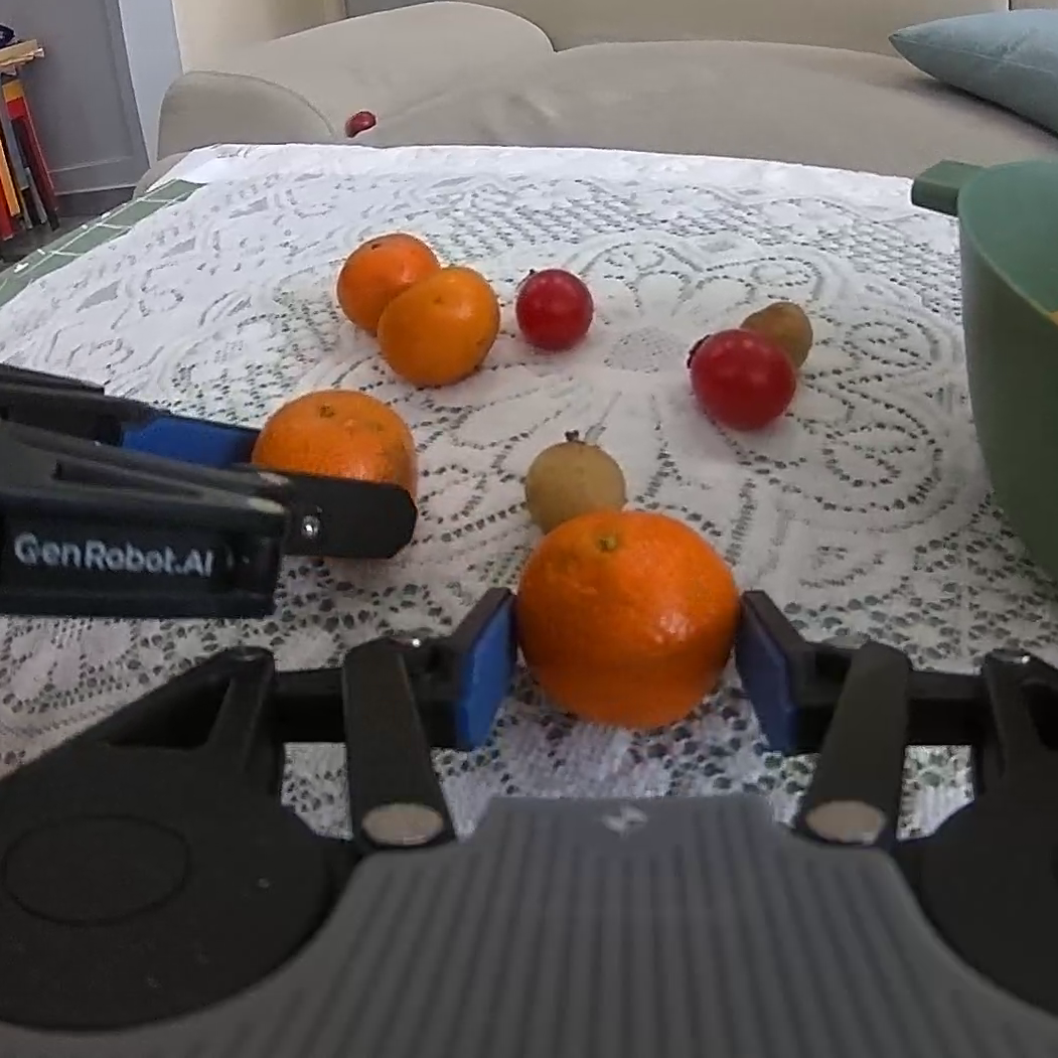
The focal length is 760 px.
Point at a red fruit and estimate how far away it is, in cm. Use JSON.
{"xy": [745, 379], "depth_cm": 22.7}
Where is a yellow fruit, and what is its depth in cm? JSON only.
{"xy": [572, 478], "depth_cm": 19.0}
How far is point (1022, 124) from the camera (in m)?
0.619
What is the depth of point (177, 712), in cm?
7.0
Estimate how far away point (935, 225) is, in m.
0.393
